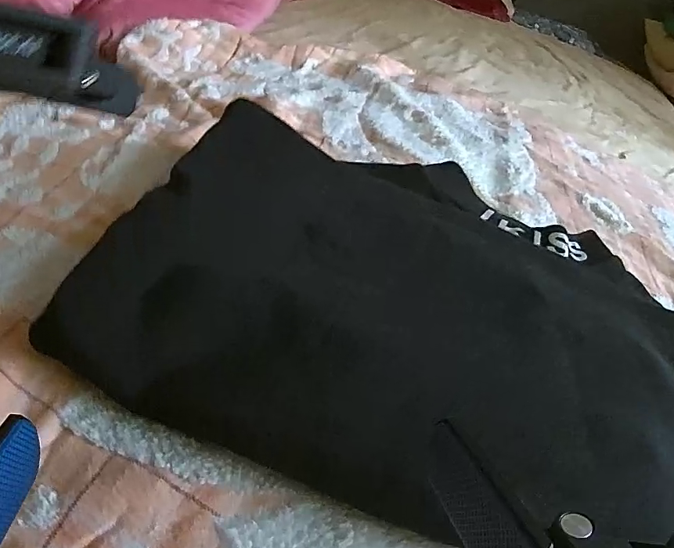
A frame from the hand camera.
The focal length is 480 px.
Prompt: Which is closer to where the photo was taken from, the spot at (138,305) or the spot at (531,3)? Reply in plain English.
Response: That's the spot at (138,305).

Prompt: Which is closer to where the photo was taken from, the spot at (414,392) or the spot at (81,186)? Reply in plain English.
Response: That's the spot at (414,392).

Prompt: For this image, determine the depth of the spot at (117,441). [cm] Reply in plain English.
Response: It's about 16.2 centimetres away.

